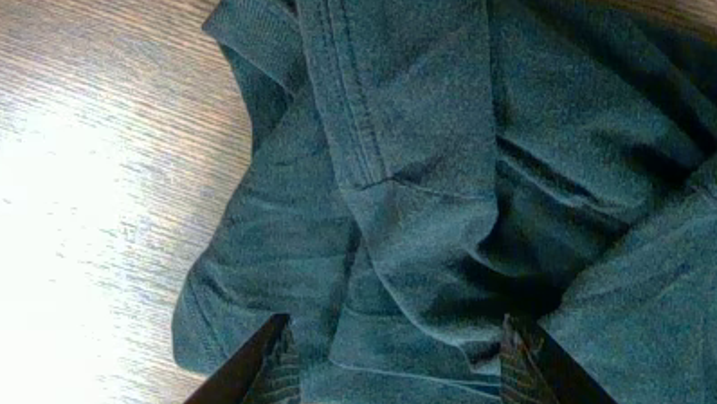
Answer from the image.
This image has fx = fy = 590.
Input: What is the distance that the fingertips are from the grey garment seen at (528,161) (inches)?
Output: 3.8 in
